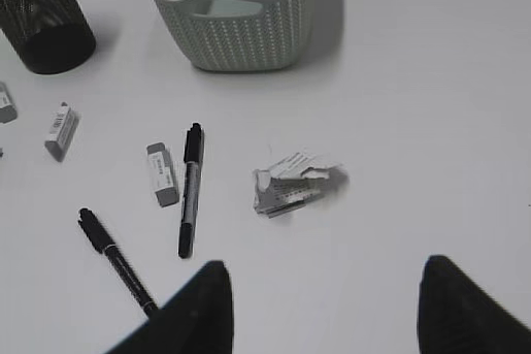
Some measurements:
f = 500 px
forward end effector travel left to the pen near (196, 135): 339 mm
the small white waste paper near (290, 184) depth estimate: 410 mm
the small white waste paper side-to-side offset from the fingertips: 25 mm to the left
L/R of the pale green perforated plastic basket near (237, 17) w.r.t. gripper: left
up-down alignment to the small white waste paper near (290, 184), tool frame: 91 mm down
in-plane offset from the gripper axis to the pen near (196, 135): 111 mm to the left / 70 mm down
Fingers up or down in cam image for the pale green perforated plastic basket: up
